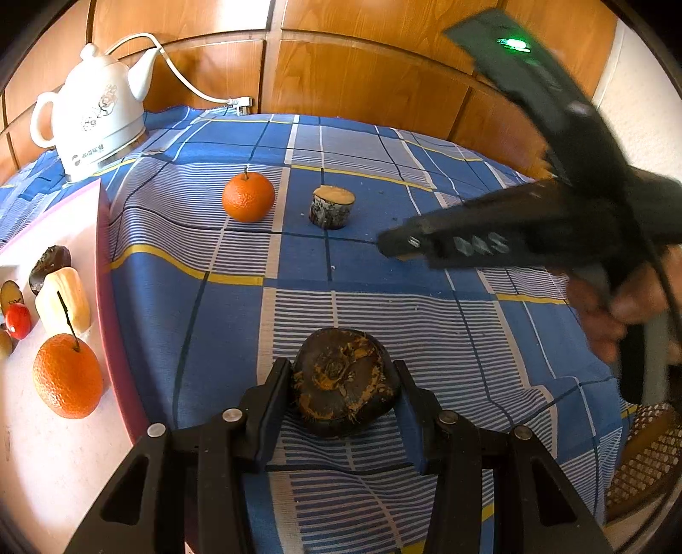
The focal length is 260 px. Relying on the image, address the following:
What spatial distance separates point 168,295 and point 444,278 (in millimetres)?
189

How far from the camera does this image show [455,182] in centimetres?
31.6

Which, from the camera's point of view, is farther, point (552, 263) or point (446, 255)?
point (446, 255)

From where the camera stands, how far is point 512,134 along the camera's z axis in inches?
16.60

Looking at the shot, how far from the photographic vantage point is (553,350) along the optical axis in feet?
0.554

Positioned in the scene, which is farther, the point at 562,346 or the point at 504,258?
the point at 562,346

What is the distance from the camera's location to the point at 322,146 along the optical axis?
0.293 metres

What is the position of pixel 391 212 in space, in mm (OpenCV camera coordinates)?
(49, -80, 233)

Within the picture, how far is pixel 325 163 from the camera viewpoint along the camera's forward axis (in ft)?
0.871

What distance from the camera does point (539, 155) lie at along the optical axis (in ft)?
1.509

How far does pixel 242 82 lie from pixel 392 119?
0.956 feet

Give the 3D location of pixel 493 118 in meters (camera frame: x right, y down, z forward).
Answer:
(0.338, -0.390, 0.397)

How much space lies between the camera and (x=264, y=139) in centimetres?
28.0

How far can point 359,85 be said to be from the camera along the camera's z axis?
13.91 inches

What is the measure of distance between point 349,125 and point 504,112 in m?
0.373

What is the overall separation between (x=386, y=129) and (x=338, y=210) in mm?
310

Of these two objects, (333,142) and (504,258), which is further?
(333,142)

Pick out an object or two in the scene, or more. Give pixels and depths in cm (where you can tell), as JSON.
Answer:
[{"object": "pink tray", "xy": [105, 272]}, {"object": "dark fruit", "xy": [343, 379], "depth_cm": 9.5}, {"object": "worktop", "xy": [426, 341], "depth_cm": 15.4}]
